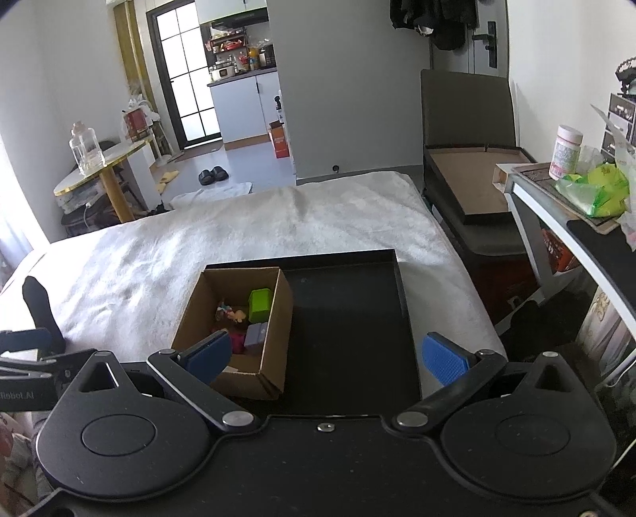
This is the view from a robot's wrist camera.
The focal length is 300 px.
- closer to viewer pixel (89, 135) vs the box located at (207, 308): the box located at (207, 308)
- distance camera to the cluttered side shelf located at (576, 199): 12.0 in
- depth reading for pixel (145, 68): 95.5 in
- pixel (175, 202) depth value: 80.8 in
- depth of pixel (433, 263): 23.5 in
- pixel (569, 293) depth (from camera): 25.9 in
